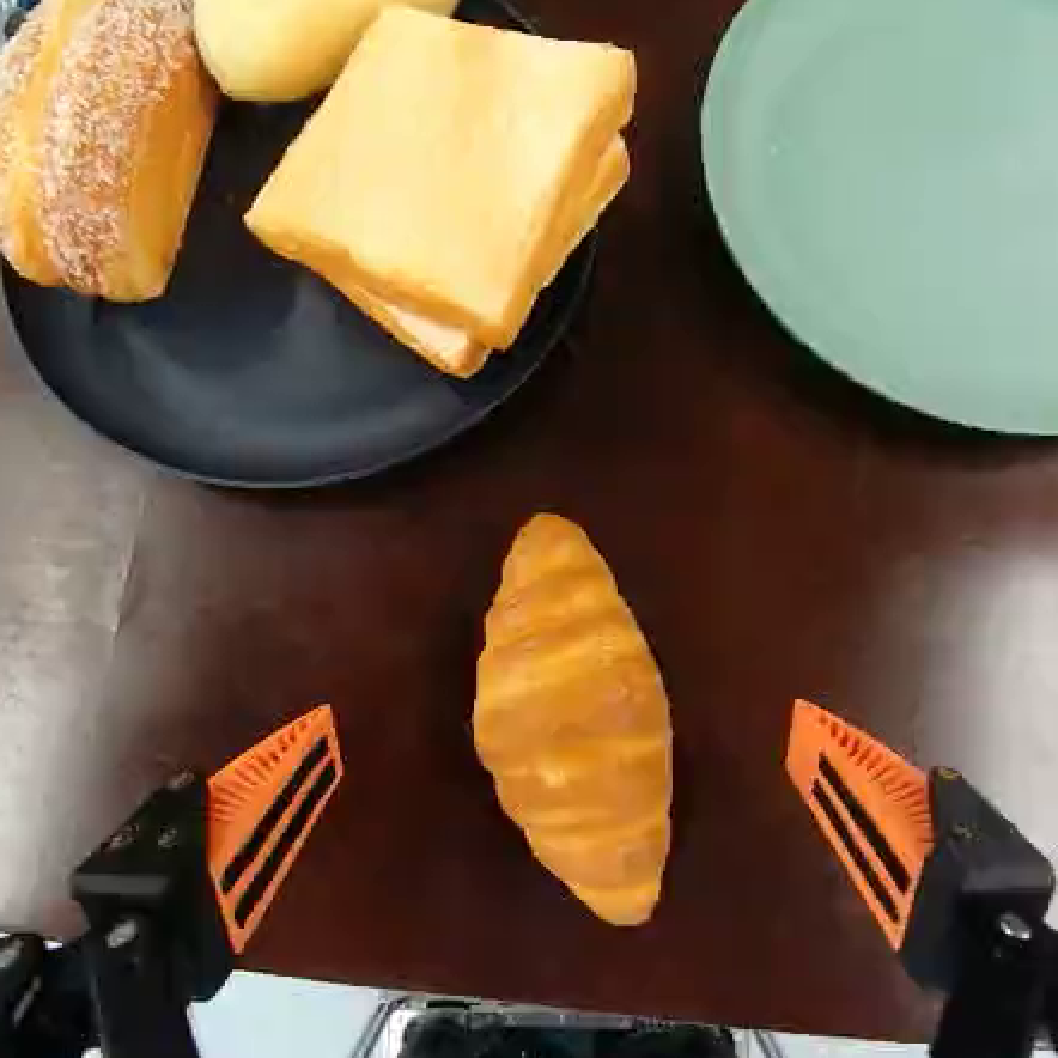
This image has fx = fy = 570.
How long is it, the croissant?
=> 0.127 m
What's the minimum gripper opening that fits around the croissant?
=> 0.064 m
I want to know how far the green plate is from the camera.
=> 0.243 m
